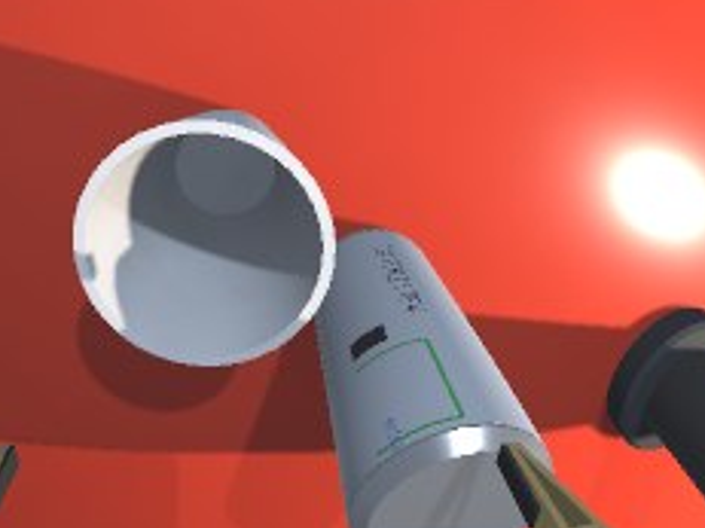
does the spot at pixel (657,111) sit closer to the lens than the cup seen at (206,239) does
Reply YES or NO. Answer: NO
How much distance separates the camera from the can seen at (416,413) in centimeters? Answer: Roughly 12.5 centimeters from the viewpoint.
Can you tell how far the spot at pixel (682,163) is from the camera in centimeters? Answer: I'd estimate 24.7 centimeters.
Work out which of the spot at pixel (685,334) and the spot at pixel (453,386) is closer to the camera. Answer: I'd say the spot at pixel (453,386).
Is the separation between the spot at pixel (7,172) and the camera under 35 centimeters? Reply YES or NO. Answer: YES
